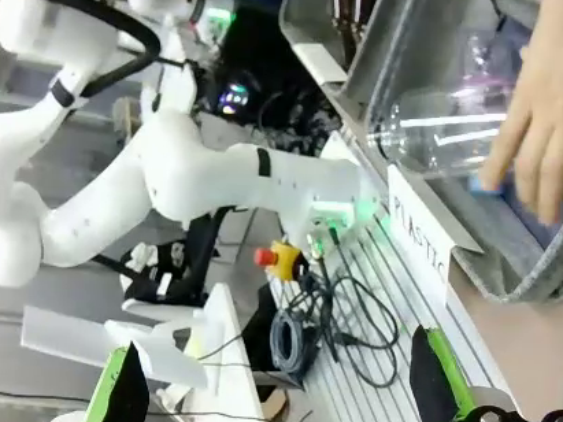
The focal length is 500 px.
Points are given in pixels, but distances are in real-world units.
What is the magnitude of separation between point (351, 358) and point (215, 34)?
1533 mm

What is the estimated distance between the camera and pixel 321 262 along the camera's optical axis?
95.4 cm

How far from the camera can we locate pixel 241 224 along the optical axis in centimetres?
315.1

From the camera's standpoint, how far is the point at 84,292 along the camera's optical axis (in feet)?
12.290

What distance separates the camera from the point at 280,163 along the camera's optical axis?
0.915 meters

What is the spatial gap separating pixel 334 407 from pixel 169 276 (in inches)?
83.18

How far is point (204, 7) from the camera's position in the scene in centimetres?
183.9

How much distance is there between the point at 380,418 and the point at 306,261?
381mm

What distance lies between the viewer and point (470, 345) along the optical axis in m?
0.653

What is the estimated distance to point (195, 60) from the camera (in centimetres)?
218.4

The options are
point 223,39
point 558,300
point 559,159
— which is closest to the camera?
point 559,159

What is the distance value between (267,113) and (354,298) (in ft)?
5.856

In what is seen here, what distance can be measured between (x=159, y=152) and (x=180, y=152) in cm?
3.5

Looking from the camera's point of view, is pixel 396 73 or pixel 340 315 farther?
pixel 340 315

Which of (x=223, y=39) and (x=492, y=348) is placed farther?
(x=223, y=39)

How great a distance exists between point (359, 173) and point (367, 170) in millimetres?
23

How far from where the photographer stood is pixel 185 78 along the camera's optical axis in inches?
90.38

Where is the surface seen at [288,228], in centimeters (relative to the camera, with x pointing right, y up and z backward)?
(1.4, -3.4, -98.2)

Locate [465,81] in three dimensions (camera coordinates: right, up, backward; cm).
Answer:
(20.5, 14.5, -52.1)

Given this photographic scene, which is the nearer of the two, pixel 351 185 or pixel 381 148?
pixel 381 148

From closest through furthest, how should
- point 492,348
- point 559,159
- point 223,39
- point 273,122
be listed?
point 559,159, point 492,348, point 223,39, point 273,122

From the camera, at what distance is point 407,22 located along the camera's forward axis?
493mm

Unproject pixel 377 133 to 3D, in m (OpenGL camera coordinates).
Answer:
(0.109, 0.088, -0.556)
